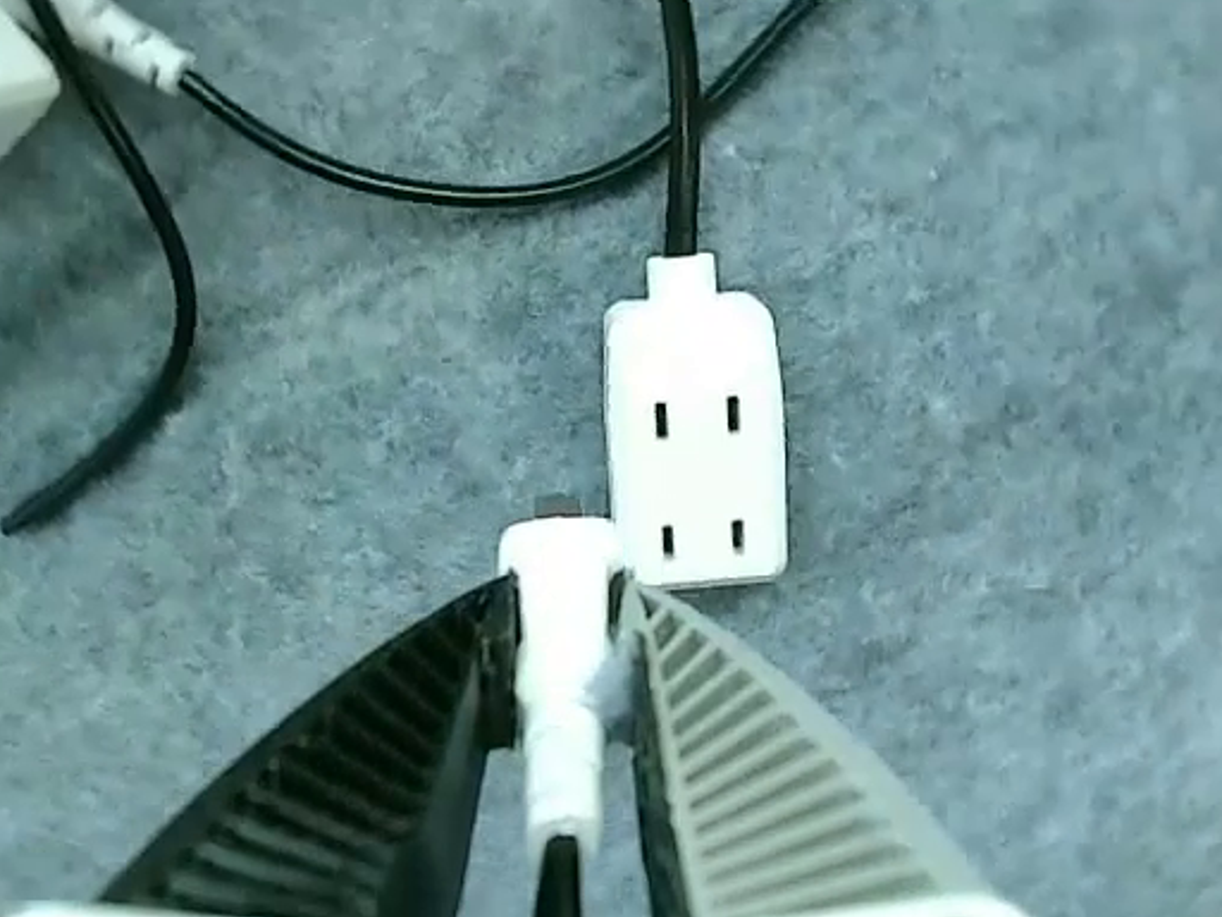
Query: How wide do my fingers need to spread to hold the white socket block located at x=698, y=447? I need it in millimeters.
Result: I'd put it at 30 mm.
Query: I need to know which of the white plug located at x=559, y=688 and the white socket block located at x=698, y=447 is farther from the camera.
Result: It's the white socket block.
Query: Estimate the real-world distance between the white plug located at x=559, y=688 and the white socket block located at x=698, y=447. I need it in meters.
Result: About 0.068 m.
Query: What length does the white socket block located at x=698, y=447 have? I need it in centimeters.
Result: It comes to about 5.7 cm.
